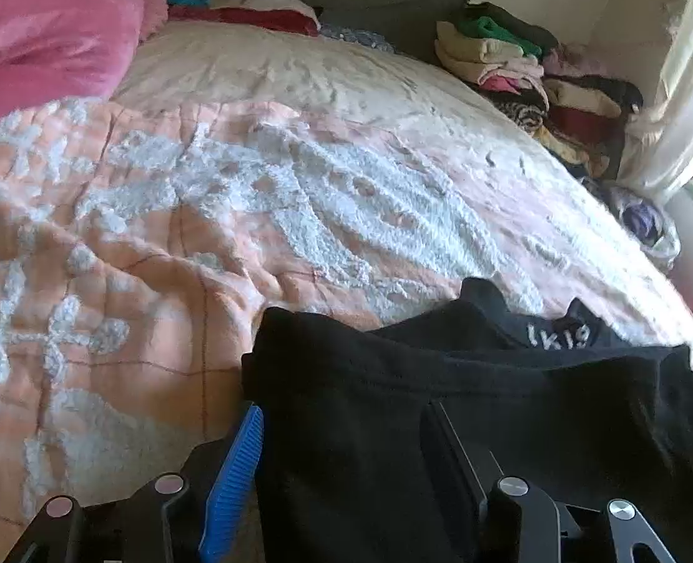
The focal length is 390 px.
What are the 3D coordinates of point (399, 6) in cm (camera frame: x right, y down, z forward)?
(25.3, -131.4, 147.5)

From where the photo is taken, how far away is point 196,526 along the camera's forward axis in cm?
6.1

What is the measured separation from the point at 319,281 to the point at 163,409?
0.12 m

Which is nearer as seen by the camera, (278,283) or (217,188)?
(278,283)

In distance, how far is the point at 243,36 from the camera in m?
0.94

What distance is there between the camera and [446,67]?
1557mm

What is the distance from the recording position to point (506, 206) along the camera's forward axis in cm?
44.6

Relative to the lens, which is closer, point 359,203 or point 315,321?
point 315,321

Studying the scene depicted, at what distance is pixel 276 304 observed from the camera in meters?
0.20

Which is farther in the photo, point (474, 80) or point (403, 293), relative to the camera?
point (474, 80)

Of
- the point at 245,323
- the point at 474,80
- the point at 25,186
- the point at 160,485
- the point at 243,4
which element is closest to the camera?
the point at 160,485

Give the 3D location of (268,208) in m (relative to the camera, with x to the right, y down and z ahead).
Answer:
(-0.055, -0.053, 0.269)

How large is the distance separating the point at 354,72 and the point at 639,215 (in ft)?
4.16

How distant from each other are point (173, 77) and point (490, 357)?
593mm

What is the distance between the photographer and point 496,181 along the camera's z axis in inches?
20.43

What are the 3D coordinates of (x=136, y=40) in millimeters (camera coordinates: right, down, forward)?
(-295, -356, 413)

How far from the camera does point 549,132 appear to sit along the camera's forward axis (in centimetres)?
141.3

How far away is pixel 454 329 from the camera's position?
206 mm

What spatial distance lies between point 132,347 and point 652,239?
5.695 feet

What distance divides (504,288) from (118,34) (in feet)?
1.72

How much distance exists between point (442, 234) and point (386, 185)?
0.08 m

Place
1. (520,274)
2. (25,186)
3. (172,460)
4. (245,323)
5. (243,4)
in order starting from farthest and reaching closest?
(243,4) > (520,274) > (25,186) > (245,323) > (172,460)

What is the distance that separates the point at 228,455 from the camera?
0.272ft
